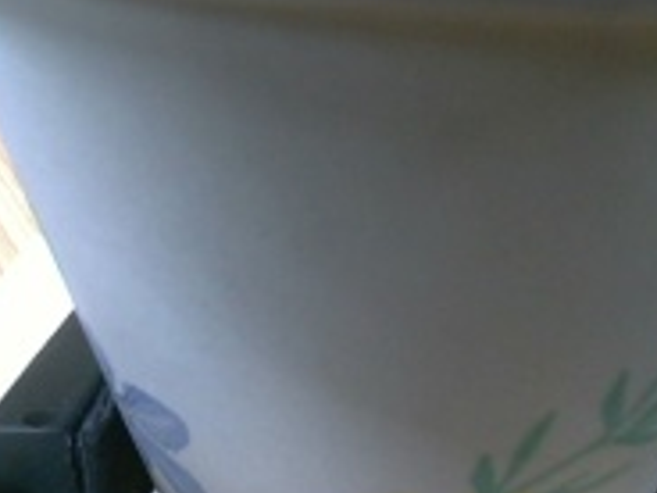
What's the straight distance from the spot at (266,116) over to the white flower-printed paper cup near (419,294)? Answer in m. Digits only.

0.014

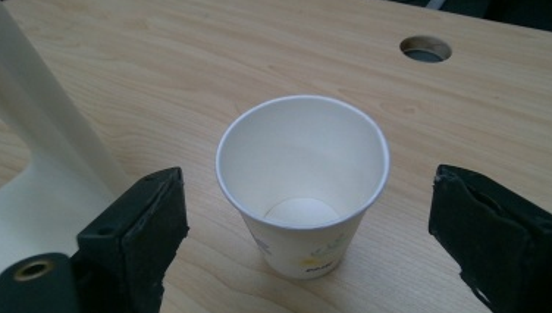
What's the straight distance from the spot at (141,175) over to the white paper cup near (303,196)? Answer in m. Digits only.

0.120

